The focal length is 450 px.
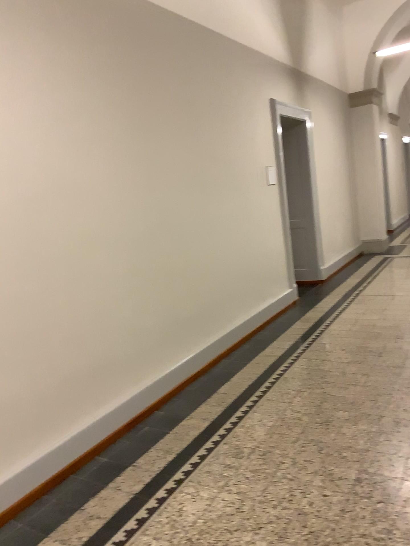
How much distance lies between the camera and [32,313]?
2.47 m

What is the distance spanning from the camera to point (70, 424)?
8.72 feet

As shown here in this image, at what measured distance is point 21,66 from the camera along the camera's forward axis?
96.7 inches

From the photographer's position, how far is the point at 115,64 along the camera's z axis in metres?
3.09

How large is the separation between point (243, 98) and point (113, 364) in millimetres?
3140

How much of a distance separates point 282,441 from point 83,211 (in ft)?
6.03

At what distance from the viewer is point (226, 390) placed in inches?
137

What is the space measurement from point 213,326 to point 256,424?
129cm

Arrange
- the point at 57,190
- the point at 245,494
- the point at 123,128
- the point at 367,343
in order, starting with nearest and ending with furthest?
1. the point at 245,494
2. the point at 57,190
3. the point at 123,128
4. the point at 367,343

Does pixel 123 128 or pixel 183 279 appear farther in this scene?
pixel 183 279

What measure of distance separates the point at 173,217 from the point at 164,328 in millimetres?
879

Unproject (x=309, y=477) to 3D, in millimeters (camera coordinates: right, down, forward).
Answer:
(539, 1077, 2312)

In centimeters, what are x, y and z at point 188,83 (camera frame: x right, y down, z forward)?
(-14, -156, 384)

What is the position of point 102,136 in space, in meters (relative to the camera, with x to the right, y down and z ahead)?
(-0.67, -0.86, 2.97)

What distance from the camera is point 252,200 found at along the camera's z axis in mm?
4805

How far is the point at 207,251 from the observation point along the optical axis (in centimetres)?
403

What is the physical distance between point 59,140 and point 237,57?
270 cm

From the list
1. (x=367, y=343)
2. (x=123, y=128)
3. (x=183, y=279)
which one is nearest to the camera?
(x=123, y=128)

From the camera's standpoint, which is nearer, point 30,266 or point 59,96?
point 30,266

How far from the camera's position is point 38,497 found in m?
2.38

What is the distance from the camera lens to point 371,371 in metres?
3.47

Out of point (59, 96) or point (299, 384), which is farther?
point (299, 384)

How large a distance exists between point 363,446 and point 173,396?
57.3 inches
